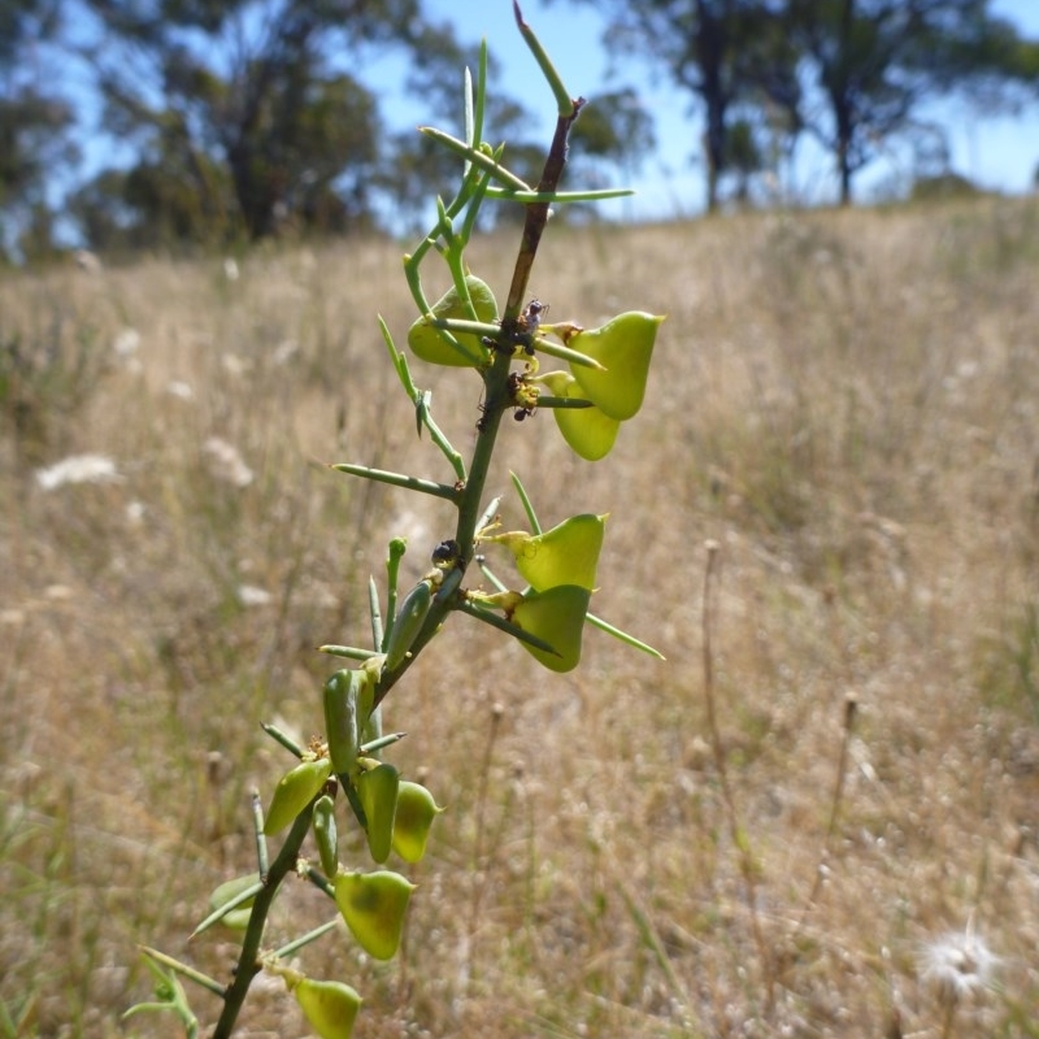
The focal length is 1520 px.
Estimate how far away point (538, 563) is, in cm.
16.5
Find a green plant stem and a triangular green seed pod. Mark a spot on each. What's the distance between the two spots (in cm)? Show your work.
Green plant stem: pixel (488, 399), depth: about 16.0 cm
Triangular green seed pod: pixel (559, 552), depth: about 16.4 cm
Gap across the image: about 1.8 cm
Depth gap = 16.4 - 16.0 = 0.4 cm
Straight-line distance = sqrt(gap across the image^2 + depth gap^2) = sqrt(1.8^2 + 0.4^2) = 1.8 cm
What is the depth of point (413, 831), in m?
0.162
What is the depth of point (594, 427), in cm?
16.2
